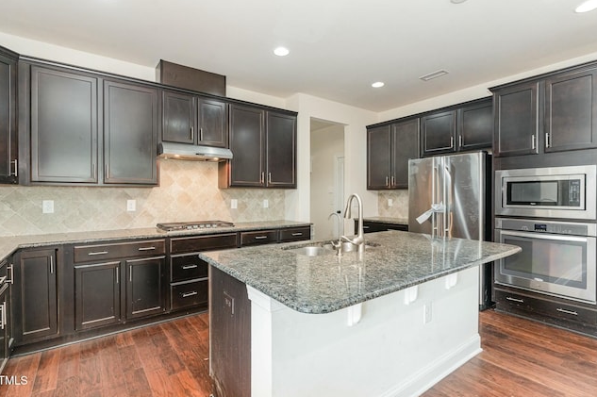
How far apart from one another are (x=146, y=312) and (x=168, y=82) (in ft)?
7.83

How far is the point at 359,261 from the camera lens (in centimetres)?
176

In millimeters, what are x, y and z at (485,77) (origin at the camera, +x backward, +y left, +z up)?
(-3843, -2308, 1492)

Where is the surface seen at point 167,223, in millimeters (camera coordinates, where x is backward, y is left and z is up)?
(-3566, 1505, -293)

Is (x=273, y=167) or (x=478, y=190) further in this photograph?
(x=273, y=167)

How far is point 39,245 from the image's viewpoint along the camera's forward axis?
249 centimetres

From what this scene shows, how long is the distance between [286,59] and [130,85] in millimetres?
1598

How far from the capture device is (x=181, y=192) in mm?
3767

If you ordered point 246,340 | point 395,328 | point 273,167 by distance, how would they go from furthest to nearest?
point 273,167 → point 395,328 → point 246,340

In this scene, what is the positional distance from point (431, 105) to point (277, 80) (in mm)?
2399

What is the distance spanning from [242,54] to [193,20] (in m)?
0.69

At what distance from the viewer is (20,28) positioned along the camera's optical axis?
8.78ft

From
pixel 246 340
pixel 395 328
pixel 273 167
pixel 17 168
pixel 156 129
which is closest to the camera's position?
pixel 246 340

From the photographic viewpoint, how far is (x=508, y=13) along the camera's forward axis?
246 cm

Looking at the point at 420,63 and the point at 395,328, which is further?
the point at 420,63

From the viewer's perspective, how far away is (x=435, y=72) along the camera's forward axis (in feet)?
12.0

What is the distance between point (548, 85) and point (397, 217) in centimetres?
270

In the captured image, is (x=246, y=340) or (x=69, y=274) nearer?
(x=246, y=340)

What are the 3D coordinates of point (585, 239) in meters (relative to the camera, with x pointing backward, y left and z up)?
(-2.80, -2.58, -0.37)

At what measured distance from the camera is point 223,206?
13.5ft

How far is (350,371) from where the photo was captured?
5.51 ft

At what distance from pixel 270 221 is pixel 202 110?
1744 millimetres

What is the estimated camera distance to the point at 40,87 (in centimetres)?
267
